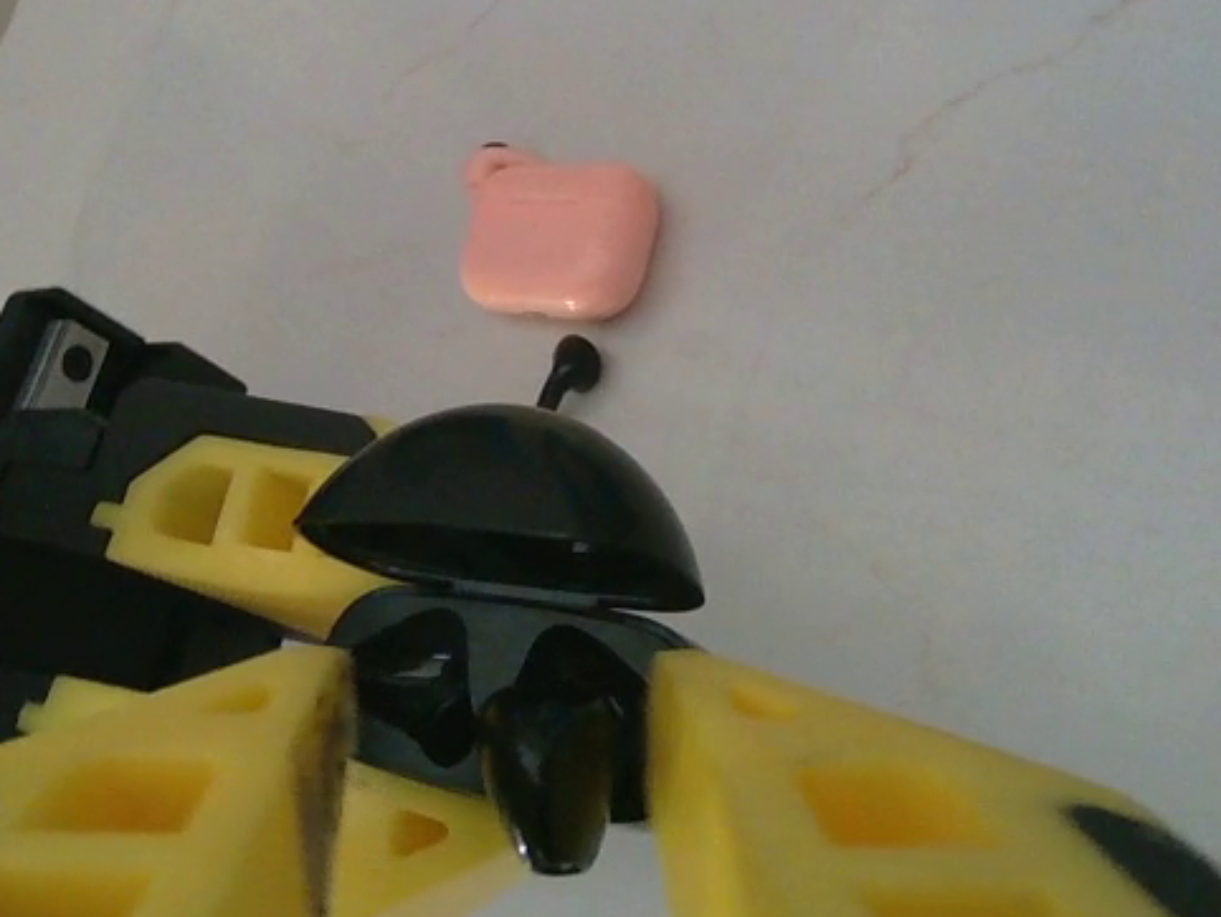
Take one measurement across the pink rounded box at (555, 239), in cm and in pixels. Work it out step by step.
True span ≈ 4.4 cm
Opposite edges: (543, 315), (568, 163)
Span in the image = √((568 − 543)² + (315 − 163)²) = 154 px
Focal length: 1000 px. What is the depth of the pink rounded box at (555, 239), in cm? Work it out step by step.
Depth = focal length × true span ÷ span in the image = 1000 × 4.4 ÷ 154 = 28.6 cm
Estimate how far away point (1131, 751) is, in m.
0.184
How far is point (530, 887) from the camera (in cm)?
24.4
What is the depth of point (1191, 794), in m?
0.177
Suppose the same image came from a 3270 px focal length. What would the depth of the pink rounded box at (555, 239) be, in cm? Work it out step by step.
Depth = focal length × true span ÷ span in the image = 3270 × 4.4 ÷ 154 = 93.4 cm
